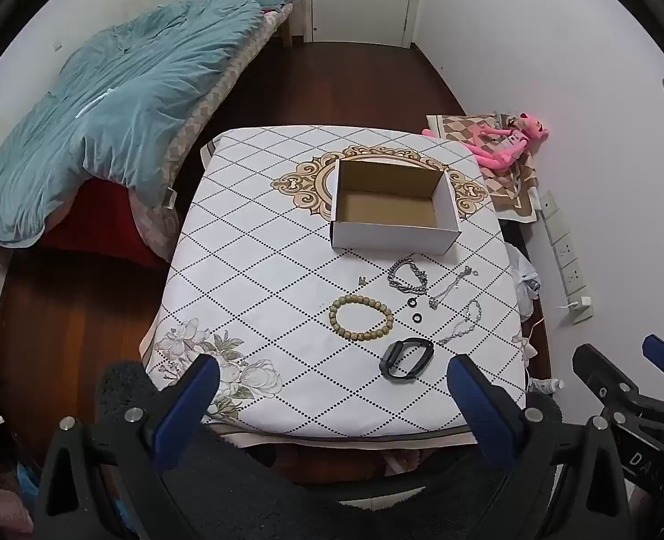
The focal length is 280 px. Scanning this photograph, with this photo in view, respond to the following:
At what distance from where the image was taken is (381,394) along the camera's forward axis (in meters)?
0.328

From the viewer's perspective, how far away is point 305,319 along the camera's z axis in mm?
370

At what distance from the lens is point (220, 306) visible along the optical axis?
14.72 inches

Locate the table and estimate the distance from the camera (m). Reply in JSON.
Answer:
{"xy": [257, 257], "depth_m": 0.408}

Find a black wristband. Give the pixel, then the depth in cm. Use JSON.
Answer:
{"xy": [406, 359], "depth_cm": 35.0}

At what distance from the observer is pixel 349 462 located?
2.081 ft

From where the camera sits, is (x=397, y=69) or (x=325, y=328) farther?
(x=397, y=69)

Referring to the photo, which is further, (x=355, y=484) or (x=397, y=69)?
(x=397, y=69)

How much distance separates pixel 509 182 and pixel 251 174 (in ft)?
2.869

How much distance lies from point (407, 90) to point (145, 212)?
1642mm

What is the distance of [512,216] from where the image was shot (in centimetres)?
76.9

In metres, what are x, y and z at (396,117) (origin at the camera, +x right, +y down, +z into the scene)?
(0.345, -0.818, 1.294)

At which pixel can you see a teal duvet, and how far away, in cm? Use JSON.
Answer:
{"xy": [118, 118], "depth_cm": 37.8}

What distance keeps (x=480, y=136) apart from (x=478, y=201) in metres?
0.642

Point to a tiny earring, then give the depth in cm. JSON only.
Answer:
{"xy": [363, 279], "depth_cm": 39.2}

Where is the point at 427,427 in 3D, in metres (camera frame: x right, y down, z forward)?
(0.127, 0.209, 0.309)

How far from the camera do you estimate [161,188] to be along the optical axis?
49.8 centimetres

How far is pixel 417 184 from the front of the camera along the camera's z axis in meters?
0.439

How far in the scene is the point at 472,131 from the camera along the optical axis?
888 millimetres

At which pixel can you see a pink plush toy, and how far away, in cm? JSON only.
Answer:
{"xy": [507, 142], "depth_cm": 75.3}

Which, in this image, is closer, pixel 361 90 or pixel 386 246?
pixel 386 246

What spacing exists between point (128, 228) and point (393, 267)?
0.616m

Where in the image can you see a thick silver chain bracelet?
[408, 278]
